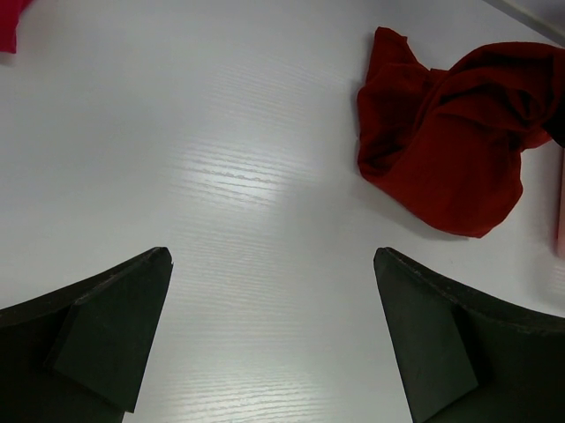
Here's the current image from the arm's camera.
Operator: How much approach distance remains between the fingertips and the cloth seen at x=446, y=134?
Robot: 16.9 centimetres
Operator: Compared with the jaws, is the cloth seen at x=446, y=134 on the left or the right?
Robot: right
